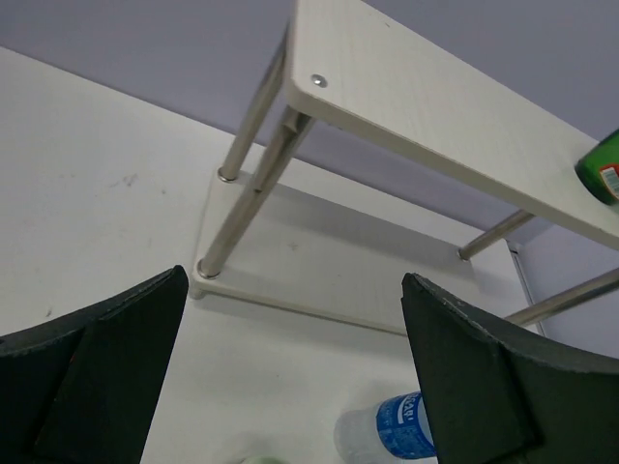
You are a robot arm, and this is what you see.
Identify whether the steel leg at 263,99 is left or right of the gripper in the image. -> left
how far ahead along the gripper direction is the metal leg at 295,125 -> about 0.153 m
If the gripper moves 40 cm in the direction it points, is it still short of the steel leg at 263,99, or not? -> no
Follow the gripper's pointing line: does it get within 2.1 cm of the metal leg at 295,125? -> no
